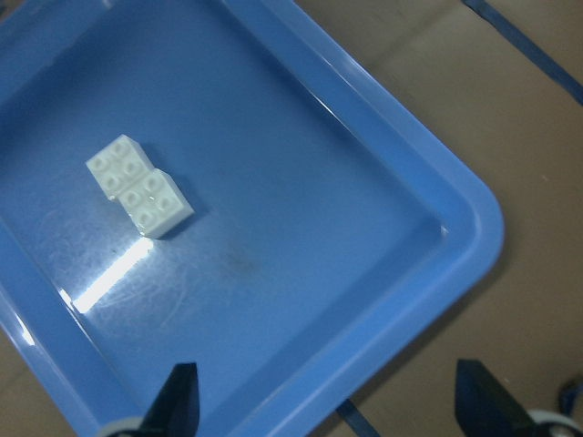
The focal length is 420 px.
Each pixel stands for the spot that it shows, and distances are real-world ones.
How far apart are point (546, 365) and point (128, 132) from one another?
0.30 metres

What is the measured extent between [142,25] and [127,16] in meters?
0.01

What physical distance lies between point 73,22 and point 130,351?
239 mm

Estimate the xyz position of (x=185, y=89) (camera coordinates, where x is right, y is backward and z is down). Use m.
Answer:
(-0.076, -0.297, -0.090)

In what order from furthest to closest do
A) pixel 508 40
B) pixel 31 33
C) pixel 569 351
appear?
pixel 31 33, pixel 508 40, pixel 569 351

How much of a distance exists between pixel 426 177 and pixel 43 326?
25.2 cm

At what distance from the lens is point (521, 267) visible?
252 mm

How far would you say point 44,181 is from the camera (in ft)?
0.99

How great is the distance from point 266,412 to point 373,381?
0.07 metres

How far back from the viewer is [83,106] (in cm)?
30.6

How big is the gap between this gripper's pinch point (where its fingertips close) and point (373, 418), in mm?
115

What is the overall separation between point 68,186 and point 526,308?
309mm

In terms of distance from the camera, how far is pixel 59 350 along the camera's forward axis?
0.854ft

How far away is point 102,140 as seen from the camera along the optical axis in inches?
11.81

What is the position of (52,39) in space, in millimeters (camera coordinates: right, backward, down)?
(-176, -307, -131)

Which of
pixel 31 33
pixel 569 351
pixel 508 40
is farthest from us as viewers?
pixel 31 33

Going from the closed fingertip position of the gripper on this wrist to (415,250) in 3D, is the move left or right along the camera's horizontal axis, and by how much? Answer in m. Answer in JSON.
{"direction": "right", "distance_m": 0.063}

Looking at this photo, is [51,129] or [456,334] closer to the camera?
[456,334]

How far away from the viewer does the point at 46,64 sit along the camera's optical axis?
1.032 feet

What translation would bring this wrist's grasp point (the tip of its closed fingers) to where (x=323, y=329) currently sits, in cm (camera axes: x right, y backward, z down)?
(0.7, -10.1, 1.1)

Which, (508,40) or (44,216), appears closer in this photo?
(508,40)

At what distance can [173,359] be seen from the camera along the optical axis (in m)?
0.27

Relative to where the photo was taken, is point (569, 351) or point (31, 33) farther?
point (31, 33)

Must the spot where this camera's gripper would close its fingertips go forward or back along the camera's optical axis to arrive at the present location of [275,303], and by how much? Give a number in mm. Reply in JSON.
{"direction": "forward", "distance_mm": 107}

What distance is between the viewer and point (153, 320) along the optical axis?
0.905ft

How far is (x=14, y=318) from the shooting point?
10.13 inches

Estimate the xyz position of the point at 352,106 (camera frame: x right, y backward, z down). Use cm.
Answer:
(3.6, -25.9, -6.8)
